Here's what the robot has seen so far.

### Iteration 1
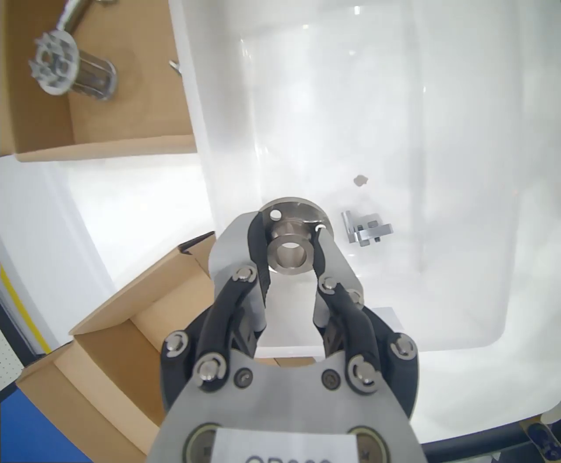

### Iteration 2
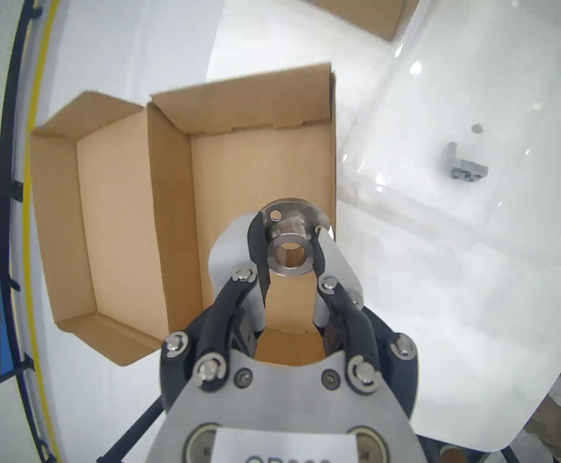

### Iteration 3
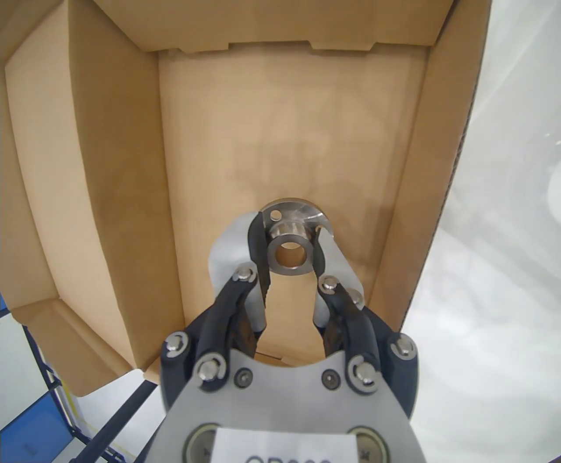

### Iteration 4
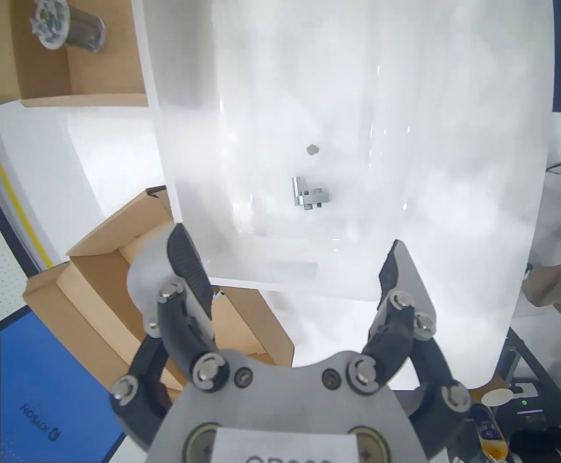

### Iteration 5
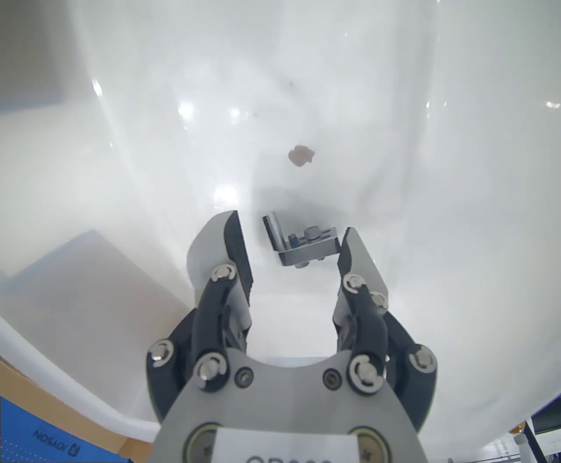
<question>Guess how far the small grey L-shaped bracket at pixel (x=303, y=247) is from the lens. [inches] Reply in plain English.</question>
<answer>The small grey L-shaped bracket at pixel (x=303, y=247) is at a depth of 4.7 in.</answer>
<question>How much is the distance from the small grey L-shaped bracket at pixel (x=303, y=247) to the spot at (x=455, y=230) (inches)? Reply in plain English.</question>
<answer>In the real scene, the small grey L-shaped bracket at pixel (x=303, y=247) and the spot at (x=455, y=230) are separated by 3.9 in, point to point.</answer>
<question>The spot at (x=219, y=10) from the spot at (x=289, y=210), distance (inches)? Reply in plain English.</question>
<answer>The real-world distance between the spot at (x=219, y=10) and the spot at (x=289, y=210) is approximately 3.9 in.</answer>
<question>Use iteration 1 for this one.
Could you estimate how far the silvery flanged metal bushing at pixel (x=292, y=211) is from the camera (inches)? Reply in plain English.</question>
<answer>The camera sees the silvery flanged metal bushing at pixel (x=292, y=211) at a depth of 5.4 in.</answer>
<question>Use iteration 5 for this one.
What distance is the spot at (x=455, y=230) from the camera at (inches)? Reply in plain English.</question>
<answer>The depth of the spot at (x=455, y=230) is 5.0 in.</answer>
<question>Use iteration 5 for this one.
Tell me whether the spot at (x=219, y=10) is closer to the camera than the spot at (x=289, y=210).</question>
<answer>yes</answer>
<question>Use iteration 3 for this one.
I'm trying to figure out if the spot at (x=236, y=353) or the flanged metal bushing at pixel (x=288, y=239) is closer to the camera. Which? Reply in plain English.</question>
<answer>Between the spot at (x=236, y=353) and the flanged metal bushing at pixel (x=288, y=239), the one closer to the camera is the spot at (x=236, y=353).</answer>
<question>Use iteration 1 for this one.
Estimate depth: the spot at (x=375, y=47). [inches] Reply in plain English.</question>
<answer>From where the picture was taken, the spot at (x=375, y=47) is about 7.0 in away.</answer>
